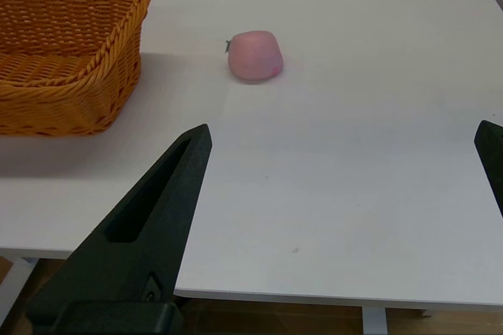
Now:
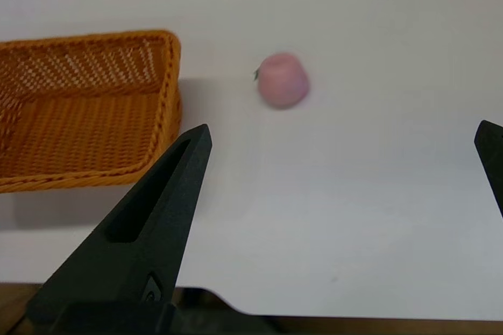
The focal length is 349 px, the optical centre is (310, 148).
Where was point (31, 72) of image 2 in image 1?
out of view
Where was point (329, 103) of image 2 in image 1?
[302, 83]
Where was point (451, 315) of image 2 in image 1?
[447, 297]
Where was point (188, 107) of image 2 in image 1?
[149, 77]
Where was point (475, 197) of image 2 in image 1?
[464, 172]
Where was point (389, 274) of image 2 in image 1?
[365, 245]
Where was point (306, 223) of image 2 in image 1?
[264, 187]
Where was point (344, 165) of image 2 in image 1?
[315, 134]
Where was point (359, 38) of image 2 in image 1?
[336, 39]
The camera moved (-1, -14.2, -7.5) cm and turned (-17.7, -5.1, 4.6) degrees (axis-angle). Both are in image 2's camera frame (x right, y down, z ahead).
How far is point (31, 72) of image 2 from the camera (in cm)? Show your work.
In image 1: out of view, so can't triangulate
Depth by eye: about 44.0 cm
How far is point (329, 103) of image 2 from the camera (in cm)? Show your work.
In image 1: (302, 83)
Lens distortion: small
Corrected for the turn = (302, 83) rotated by (17.7, 5.1, -4.6) degrees = (324, -40)
Disparity in y = -40 - 103 = -143 px
Pixels from centre = -40 - 148 = -188 px
Depth = (focal length * move down - pixels from centre * move ahead) / disparity = (349 * (-14.2) - (-188) * (-7.5)) / (-143) = (-4955.8 - 1410) / (-143) = -6365.8 / (-143) = 44.5 cm
